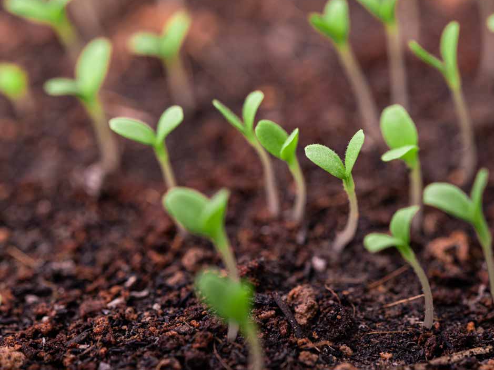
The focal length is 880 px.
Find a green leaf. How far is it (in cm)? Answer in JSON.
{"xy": [92, 67], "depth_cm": 21.7}
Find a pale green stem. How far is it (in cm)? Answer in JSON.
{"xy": [351, 218], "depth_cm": 19.7}
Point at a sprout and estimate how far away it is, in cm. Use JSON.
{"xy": [479, 222], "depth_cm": 16.6}
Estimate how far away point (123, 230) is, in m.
0.220
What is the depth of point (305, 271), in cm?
19.9
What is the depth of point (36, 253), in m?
0.214
